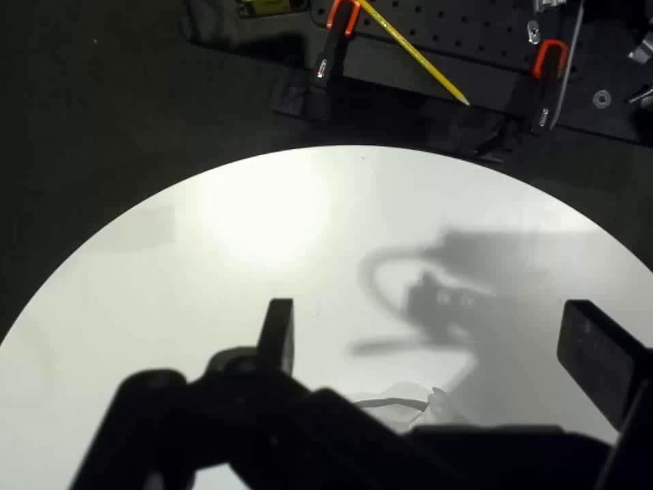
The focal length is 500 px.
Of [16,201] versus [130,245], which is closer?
[130,245]

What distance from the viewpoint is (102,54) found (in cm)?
137.9

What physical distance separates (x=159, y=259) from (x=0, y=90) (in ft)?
3.722

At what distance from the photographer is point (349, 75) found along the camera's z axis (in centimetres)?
51.2

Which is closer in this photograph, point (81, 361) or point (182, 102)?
point (81, 361)

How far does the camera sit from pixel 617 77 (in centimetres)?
51.4

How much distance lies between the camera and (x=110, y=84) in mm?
1380

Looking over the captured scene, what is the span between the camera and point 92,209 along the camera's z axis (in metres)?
1.397

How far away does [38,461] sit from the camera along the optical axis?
0.638 m

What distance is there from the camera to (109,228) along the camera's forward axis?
2.042ft

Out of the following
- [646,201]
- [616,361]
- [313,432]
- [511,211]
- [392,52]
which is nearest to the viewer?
[313,432]

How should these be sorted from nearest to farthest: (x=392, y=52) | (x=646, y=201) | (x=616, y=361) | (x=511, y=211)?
(x=616, y=361), (x=392, y=52), (x=511, y=211), (x=646, y=201)

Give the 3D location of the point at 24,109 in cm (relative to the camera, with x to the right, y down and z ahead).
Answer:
(-83.4, -37.5, 139.5)

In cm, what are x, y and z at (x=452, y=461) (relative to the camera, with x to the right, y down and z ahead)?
(2.2, 3.8, 8.7)

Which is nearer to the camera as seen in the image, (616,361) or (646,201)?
(616,361)

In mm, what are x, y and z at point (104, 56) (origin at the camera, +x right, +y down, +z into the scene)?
(-607, -516, 1379)

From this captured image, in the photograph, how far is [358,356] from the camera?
1.984 ft

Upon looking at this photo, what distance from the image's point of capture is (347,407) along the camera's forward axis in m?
0.093

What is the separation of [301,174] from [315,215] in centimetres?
5.2

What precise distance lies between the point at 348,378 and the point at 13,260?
1.225 meters

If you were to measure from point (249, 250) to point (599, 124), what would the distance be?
412 mm

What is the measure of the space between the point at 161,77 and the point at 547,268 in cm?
116.3

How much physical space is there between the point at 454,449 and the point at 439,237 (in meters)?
0.515
